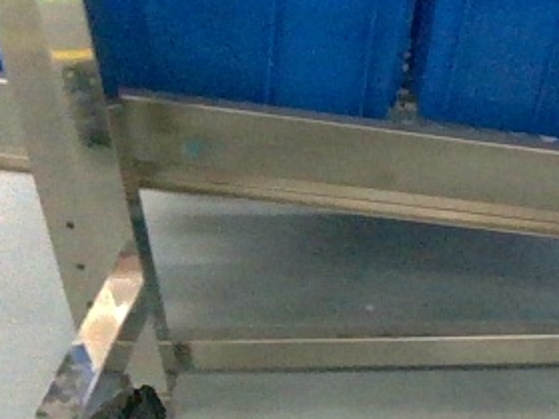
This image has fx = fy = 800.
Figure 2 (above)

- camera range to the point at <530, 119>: 0.861 m
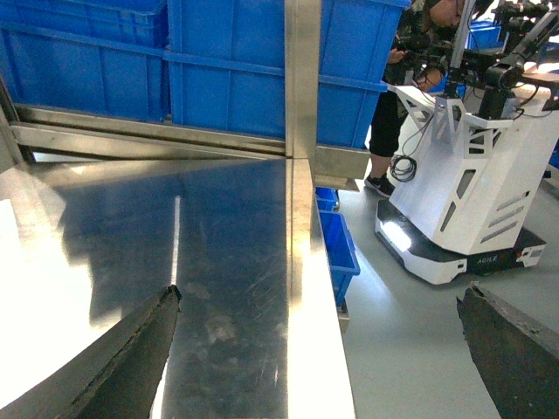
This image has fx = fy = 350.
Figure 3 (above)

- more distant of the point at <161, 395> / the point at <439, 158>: the point at <439, 158>
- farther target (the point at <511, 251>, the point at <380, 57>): the point at <511, 251>
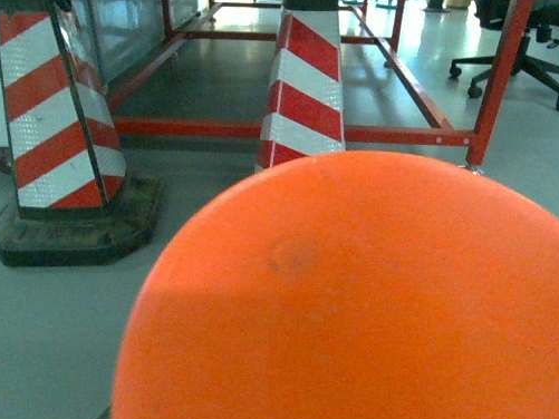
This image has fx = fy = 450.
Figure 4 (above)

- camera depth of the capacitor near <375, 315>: 0.071 m
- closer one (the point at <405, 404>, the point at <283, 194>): the point at <405, 404>
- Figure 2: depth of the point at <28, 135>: 0.799 m
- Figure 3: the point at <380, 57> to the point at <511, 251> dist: 1.280 m
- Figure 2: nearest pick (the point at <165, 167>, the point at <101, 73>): the point at <101, 73>
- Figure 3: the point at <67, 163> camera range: 0.736 m
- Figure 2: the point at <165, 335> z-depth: 0.867 m
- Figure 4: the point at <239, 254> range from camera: 0.083 m
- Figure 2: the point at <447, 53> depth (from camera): 0.827 m
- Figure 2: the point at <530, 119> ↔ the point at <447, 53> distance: 0.123 m
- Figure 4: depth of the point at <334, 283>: 0.075 m
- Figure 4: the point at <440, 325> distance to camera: 0.070 m
